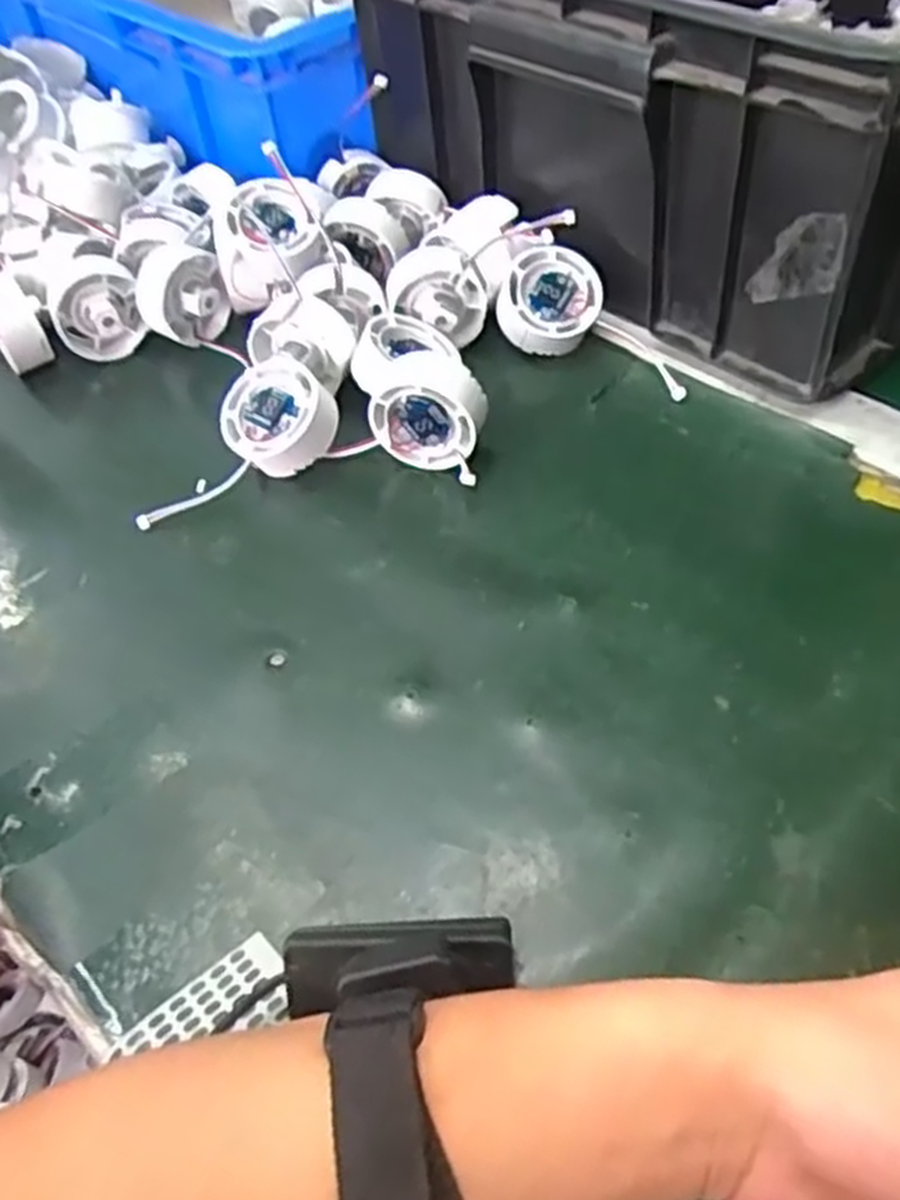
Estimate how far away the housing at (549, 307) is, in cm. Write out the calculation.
Edges: (549, 244), (549, 357)
True size ≈ 6.3 cm
Apparent size = 357 − 244 = 113 px
Focal length ≈ 950 px
Distance from the camera = focal length × true size / apparent size = 950 × 6.3 / 113 = 53.0 cm
